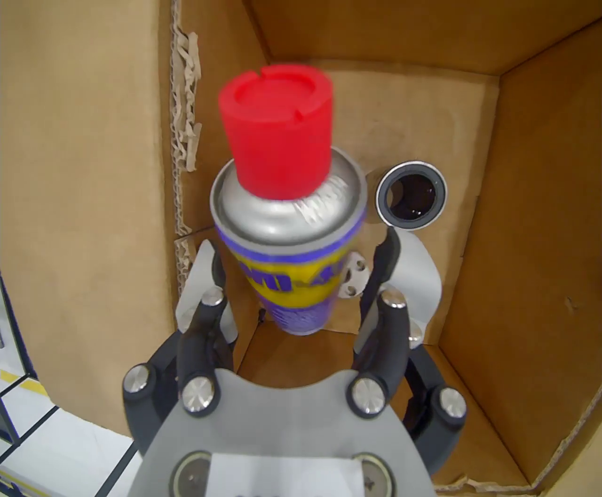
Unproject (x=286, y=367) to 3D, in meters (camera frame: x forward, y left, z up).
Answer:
(0.223, 0.006, -0.126)

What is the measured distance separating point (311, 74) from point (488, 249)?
0.229 m

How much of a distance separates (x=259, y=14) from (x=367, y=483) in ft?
0.784

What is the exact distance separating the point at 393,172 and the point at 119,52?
0.162m

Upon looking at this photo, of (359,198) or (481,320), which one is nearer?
(359,198)

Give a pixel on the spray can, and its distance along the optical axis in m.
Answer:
(287, 263), 0.079 m

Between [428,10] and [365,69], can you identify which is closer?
[428,10]

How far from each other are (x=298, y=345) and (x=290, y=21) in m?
0.295

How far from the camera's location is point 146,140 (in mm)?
88

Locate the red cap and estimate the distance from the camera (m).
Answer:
(277, 136), 0.055 m

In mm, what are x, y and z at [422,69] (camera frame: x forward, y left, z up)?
(191, -118, 156)

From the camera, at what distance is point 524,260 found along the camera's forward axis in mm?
158

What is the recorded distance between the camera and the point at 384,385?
0.059 metres

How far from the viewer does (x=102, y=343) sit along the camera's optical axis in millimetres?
123

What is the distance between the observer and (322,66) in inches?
8.00

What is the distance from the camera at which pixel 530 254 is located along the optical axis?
0.153 metres

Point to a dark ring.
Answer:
[411,196]

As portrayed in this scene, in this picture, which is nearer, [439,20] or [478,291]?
[439,20]

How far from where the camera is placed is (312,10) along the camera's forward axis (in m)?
0.140

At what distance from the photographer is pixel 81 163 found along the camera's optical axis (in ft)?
0.309
